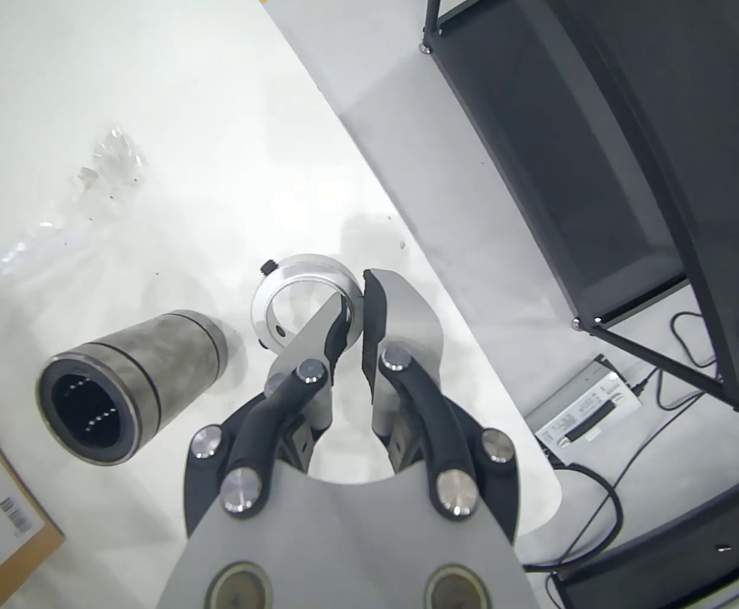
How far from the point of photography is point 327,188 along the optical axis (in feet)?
0.478

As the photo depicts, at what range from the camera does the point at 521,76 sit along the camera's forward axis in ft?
1.944

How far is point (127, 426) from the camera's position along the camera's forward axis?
0.345ft

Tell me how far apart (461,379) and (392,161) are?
2.147ft

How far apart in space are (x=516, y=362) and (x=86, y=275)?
33.01 inches

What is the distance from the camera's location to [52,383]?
0.343 feet

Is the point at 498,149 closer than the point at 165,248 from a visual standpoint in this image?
No

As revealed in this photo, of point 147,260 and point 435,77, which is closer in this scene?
point 147,260

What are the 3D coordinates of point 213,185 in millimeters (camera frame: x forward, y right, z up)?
(150, -87, 66)

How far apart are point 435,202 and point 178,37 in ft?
2.068

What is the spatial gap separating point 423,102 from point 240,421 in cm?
79.0

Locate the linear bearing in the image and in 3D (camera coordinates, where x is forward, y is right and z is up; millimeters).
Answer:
(129, 388), at (104, -93, -33)

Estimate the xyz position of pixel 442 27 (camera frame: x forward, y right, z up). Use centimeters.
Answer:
(58.8, 16.6, 62.6)

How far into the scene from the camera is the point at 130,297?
0.168 m

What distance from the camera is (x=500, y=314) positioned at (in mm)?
739

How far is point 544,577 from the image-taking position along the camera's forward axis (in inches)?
34.54

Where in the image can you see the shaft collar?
(286,282)

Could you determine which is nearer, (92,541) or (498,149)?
(92,541)

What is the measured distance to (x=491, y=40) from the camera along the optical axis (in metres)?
0.585
